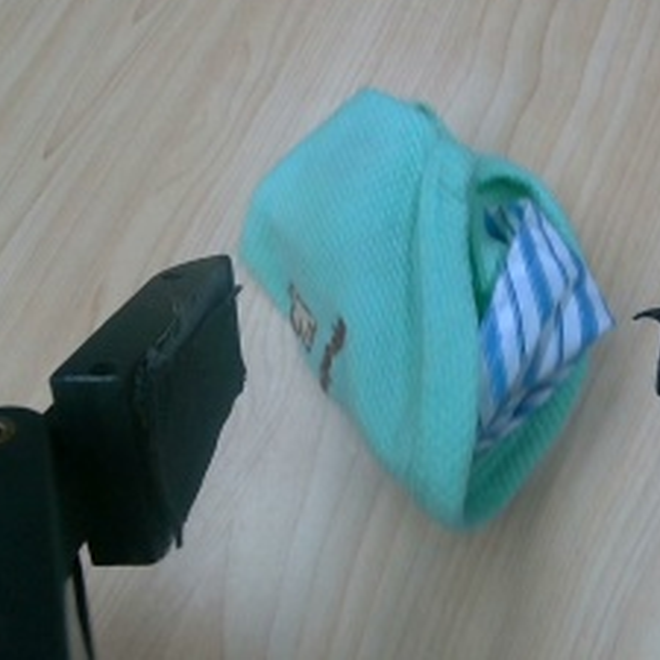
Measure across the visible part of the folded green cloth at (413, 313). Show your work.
Actual size ≈ 9.5 cm
Edge pixels: (329, 391), (547, 191)
Apparent size = √((547 - 329)² + (391 - 191)²) = 296 px
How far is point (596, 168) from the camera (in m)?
0.228
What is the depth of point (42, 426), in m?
0.069
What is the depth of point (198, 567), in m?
0.213
